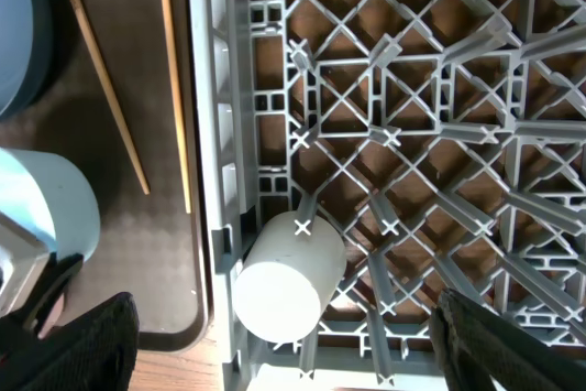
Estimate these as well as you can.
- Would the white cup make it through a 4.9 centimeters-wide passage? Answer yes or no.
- No
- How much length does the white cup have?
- Roughly 9.9 centimeters.
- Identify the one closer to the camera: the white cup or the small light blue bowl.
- Going with the white cup.
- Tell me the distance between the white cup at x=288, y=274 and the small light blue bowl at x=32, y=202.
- That's roughly 19.7 centimeters.
